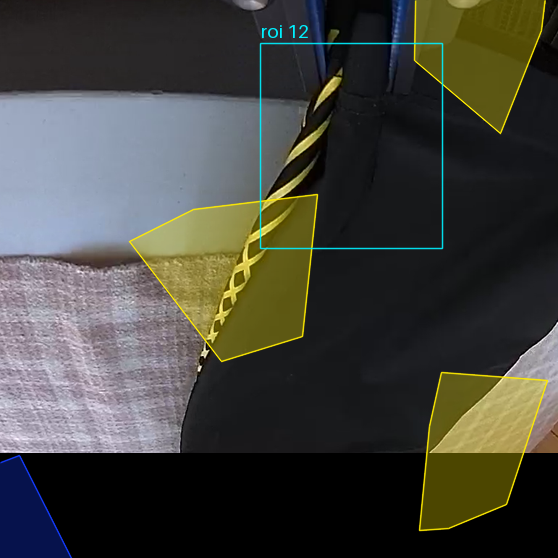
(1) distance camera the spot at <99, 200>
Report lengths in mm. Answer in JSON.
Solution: {"value_mm": 189}
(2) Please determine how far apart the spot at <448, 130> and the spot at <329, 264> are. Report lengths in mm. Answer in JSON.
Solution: {"value_mm": 71}
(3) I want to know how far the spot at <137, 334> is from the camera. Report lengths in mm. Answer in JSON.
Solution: {"value_mm": 232}
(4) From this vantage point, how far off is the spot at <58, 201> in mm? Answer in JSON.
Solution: {"value_mm": 183}
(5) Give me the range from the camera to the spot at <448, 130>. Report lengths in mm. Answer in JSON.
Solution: {"value_mm": 146}
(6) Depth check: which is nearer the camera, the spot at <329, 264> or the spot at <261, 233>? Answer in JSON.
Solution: {"value": "spot at <261, 233>"}
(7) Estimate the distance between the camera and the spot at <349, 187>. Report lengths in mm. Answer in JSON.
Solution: {"value_mm": 138}
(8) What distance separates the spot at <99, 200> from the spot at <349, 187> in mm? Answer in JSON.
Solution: {"value_mm": 115}
